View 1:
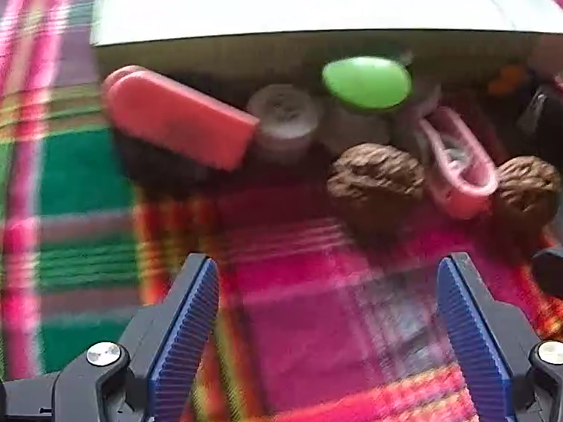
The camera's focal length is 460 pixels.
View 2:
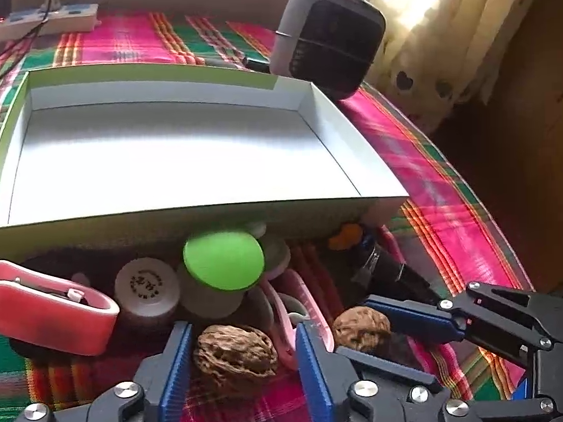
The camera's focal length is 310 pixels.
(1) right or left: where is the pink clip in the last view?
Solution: left
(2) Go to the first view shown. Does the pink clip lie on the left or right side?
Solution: right
